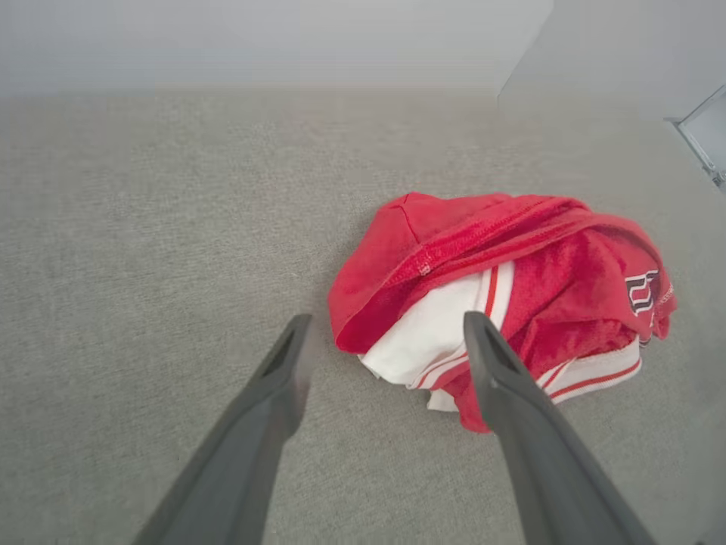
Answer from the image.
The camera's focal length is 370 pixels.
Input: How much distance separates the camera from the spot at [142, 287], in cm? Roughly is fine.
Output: Roughly 23 centimeters
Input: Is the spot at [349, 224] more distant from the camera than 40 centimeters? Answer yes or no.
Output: No
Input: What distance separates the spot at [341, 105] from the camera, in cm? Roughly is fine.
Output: Roughly 35 centimeters
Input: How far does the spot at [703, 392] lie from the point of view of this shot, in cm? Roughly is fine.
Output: Roughly 31 centimeters
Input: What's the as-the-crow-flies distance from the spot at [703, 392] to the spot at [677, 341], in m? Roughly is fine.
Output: Roughly 0.05 meters
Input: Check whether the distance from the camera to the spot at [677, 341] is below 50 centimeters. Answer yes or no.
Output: Yes
